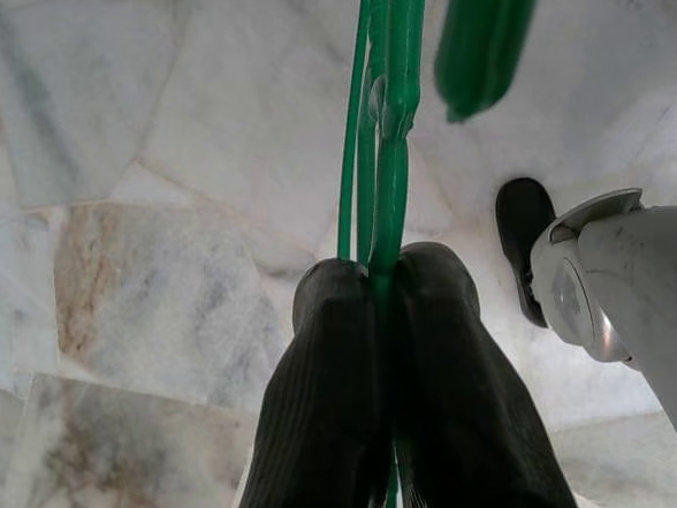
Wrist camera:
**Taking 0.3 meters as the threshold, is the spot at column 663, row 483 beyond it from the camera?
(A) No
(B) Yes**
B

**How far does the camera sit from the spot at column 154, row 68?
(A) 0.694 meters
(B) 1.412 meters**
A

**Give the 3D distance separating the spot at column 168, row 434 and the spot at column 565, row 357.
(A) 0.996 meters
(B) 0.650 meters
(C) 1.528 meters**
B

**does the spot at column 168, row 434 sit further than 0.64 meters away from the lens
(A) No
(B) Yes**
B

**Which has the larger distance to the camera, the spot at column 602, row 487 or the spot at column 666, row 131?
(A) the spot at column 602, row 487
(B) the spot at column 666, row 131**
A

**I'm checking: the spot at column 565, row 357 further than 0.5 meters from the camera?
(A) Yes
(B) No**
A

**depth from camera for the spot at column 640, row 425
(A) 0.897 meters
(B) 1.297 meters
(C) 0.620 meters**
C

